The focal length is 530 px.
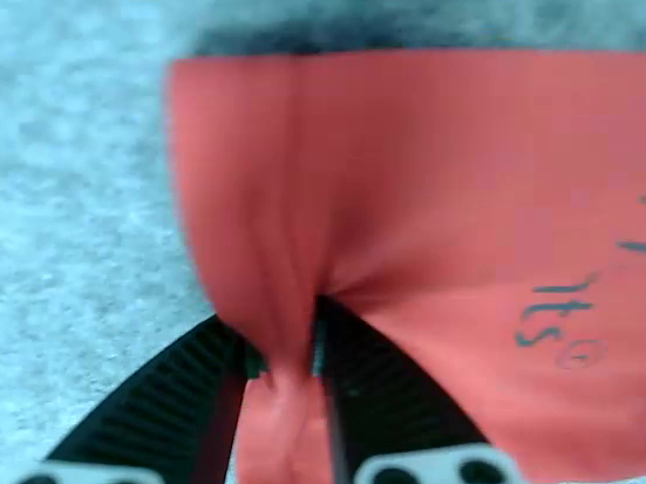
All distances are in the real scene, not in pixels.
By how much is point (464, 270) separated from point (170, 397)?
6.1 cm

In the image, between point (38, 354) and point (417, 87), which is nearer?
point (417, 87)

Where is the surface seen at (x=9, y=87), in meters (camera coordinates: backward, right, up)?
(-0.073, -0.044, 0.022)

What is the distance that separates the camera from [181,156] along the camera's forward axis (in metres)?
0.081

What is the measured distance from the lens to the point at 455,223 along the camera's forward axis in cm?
9.8

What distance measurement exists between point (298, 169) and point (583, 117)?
4.5 cm

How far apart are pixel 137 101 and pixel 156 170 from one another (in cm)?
1.3

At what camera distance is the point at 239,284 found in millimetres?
102

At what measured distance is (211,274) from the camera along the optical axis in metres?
0.100

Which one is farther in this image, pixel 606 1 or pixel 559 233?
pixel 559 233

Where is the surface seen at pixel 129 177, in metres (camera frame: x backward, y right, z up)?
(-0.088, -0.033, 0.011)

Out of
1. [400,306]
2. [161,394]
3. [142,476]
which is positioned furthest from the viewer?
[400,306]

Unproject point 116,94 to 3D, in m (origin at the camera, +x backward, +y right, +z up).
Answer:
(-0.076, -0.030, 0.022)

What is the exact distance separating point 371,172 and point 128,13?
43 millimetres

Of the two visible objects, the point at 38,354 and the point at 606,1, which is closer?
the point at 606,1

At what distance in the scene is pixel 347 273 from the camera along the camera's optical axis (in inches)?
4.22

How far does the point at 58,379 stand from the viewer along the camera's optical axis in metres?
0.128

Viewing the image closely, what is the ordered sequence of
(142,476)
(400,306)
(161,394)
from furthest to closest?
1. (400,306)
2. (161,394)
3. (142,476)

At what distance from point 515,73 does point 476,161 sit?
1.5 centimetres

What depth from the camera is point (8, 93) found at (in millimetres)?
73

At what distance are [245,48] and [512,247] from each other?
0.063 m

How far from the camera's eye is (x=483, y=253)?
0.105 m

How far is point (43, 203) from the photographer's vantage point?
0.089 meters
